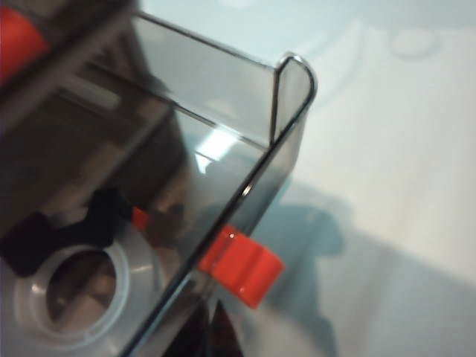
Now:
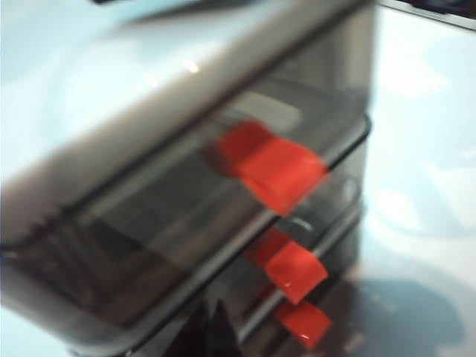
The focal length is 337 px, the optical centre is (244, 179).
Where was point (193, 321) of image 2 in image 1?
on the gripper
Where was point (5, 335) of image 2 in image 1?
out of view
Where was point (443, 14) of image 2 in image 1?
out of view
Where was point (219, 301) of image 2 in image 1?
on the gripper
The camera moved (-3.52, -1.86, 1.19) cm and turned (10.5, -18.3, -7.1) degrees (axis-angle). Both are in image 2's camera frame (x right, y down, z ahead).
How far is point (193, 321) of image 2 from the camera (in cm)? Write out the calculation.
Same point in image 1: it moves with the camera, so can't triangulate
Depth ≈ 8.5 cm
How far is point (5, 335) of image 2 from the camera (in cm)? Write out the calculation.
Same point in image 1: out of view, so can't triangulate
Depth ≈ 21.7 cm
